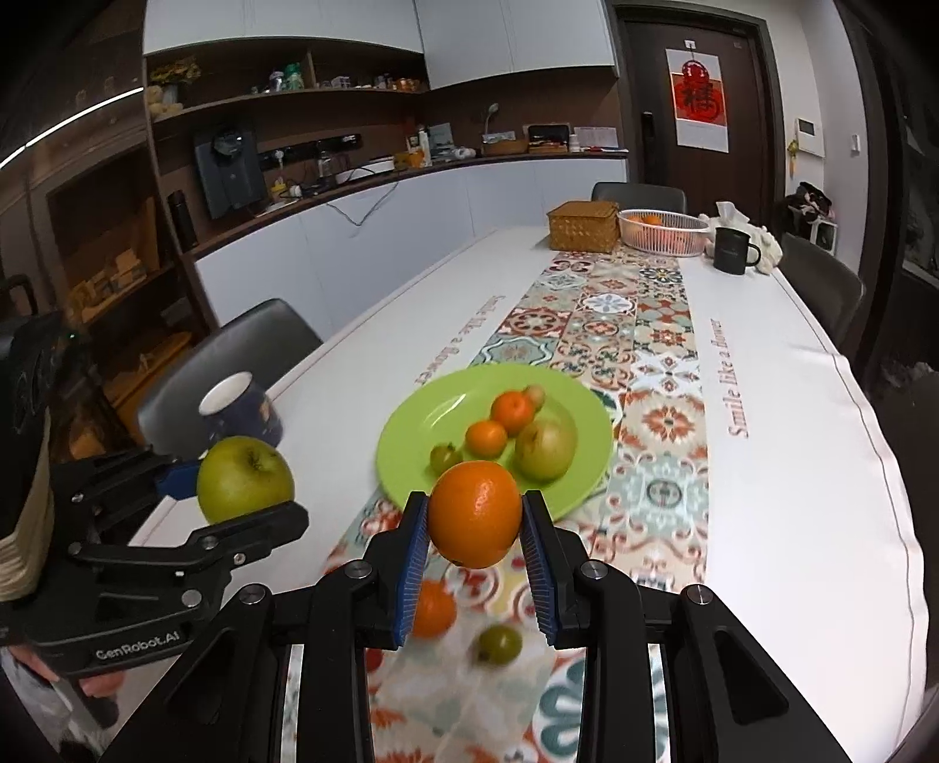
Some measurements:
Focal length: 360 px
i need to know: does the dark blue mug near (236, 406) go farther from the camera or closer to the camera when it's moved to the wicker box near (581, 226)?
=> farther
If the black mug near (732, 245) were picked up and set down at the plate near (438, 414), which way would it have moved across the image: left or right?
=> left
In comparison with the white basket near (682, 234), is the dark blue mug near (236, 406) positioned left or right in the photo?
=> left
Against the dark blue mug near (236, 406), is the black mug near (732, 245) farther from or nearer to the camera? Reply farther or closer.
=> farther
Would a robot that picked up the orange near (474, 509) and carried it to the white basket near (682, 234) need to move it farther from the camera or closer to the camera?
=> farther
